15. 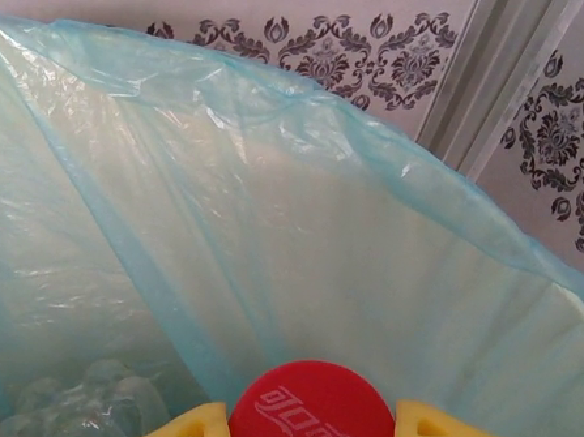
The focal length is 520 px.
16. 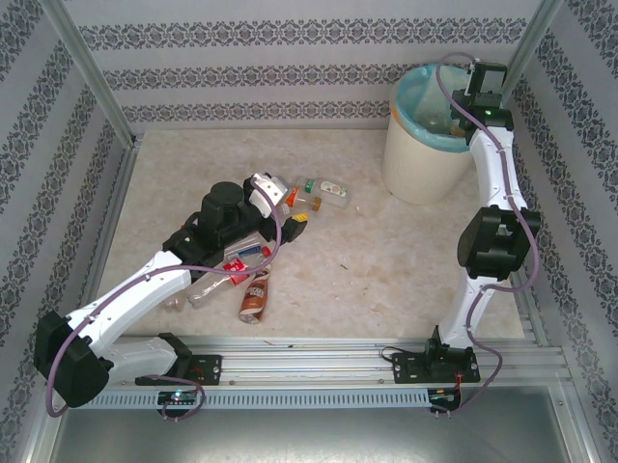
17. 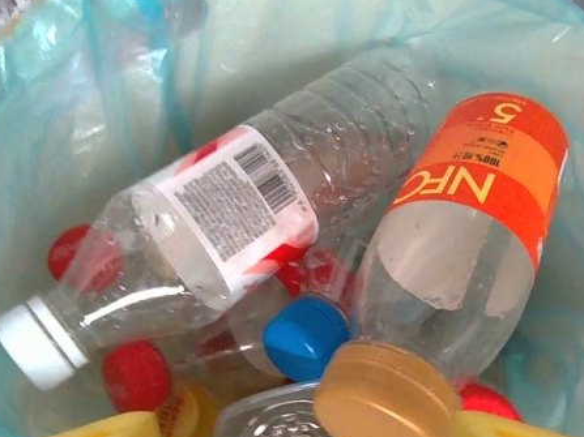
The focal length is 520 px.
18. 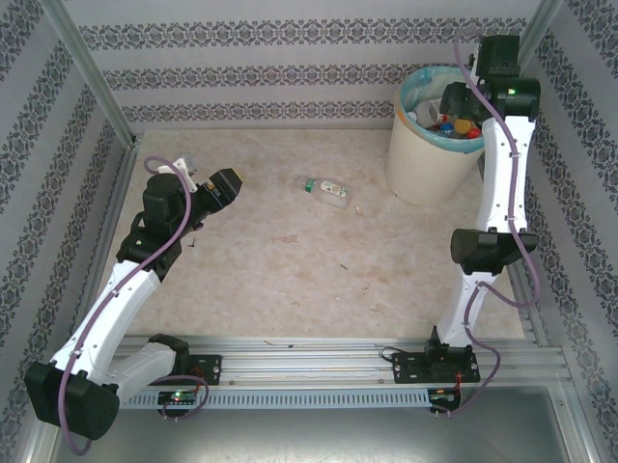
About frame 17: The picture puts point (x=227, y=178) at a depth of 19.5 cm.
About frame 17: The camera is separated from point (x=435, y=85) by 25.4 cm.
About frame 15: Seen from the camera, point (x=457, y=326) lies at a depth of 14.1 cm.
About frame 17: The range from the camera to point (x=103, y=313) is 18.4 cm.
